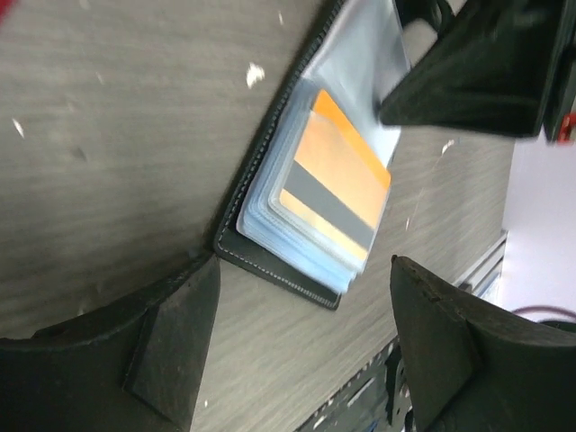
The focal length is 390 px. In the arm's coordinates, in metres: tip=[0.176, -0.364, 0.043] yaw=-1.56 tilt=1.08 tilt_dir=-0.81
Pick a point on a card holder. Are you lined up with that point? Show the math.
Card holder: at (237, 249)
Where the gripper would land if it went straight down: (254, 252)
Offset right in the image ~ -0.009 m
Offset up in the image ~ 0.003 m
Image right, in the arm's axes = (cos(yaw), sin(yaw)) = (cos(-1.56), sin(-1.56)) = (0.011, -1.000)
Image up, in the arm's axes = (-sin(yaw), cos(yaw)) = (1.000, 0.011)
Move = offset right * image right + offset up * image up = -0.009 * (0.011, -1.000) + 0.003 * (1.000, 0.011) = (0.003, 0.009) m
Goal = tip + move = (0.176, -0.364) + (0.003, 0.009) = (0.179, -0.355) m
Distance to move = sqrt(0.003**2 + 0.009**2) = 0.009 m
Lined up (within 0.02 m)? 0.009 < 0.02, so yes
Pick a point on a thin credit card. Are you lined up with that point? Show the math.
Thin credit card: at (334, 193)
Where the gripper would land if it went straight down: (254, 252)
Offset right in the image ~ 0.041 m
Offset up in the image ~ 0.022 m
Image right, in the arm's axes = (cos(yaw), sin(yaw)) = (cos(-1.56), sin(-1.56)) = (0.011, -1.000)
Image up, in the arm's axes = (-sin(yaw), cos(yaw)) = (1.000, 0.011)
Move = offset right * image right + offset up * image up = 0.041 * (0.011, -1.000) + 0.022 * (1.000, 0.011) = (0.022, -0.041) m
Goal = tip + move = (0.176, -0.364) + (0.022, -0.041) = (0.198, -0.405) m
Distance to move = sqrt(0.022**2 + (-0.041)**2) = 0.047 m
Lined up (within 0.02 m)? 0.047 >= 0.02, so no
